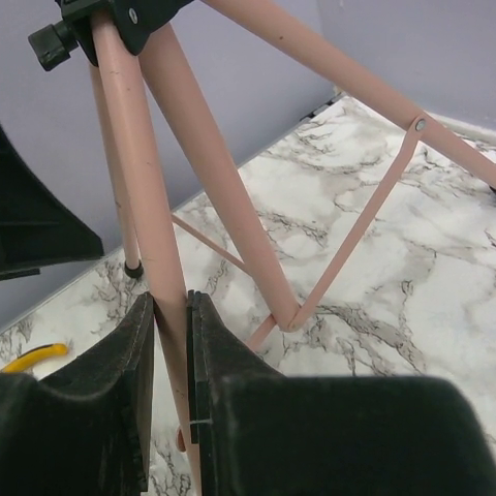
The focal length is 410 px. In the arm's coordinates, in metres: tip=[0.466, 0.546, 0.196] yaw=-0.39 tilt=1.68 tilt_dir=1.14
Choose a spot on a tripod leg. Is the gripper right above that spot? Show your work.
Tripod leg: pixel (123, 83)
Spot straight below the gripper: (178, 304)
Gap right in the picture ≈ 0.013 m (measured parallel to the ground, though from here the point appears left of the landing spot)
Gap up in the picture ≈ 0.034 m
Picture right, in the arm's axes = (cos(yaw), sin(yaw)) = (cos(-0.39), sin(-0.39)) = (0.925, -0.380)
Picture up, in the arm's axes = (-sin(yaw), cos(yaw)) = (0.380, 0.925)
Move = gap right · picture right + gap up · picture up = 0.013 · (0.925, -0.380) + 0.034 · (0.380, 0.925) = (0.025, 0.027) m
New position = tip + move = (0.466, 0.546) + (0.025, 0.027) = (0.491, 0.573) m
Distance to move = √(0.025² + 0.027²) = 0.037 m
Lined up (within 0.02 m)? 0.037 ≥ 0.02, so no
